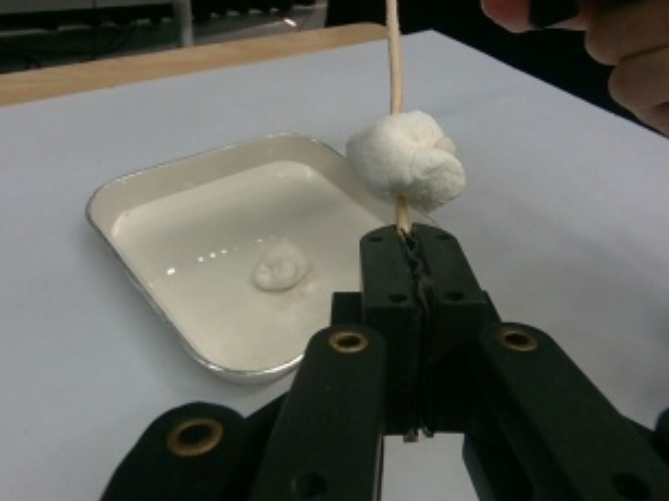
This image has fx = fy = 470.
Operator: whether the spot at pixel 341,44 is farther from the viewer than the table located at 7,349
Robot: Yes.
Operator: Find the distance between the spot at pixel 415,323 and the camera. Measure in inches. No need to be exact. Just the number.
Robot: 3
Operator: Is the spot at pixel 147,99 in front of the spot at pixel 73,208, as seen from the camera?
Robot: No.
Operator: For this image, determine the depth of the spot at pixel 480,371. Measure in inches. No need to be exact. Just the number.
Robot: 3
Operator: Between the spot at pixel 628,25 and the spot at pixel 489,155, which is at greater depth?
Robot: spot at pixel 489,155
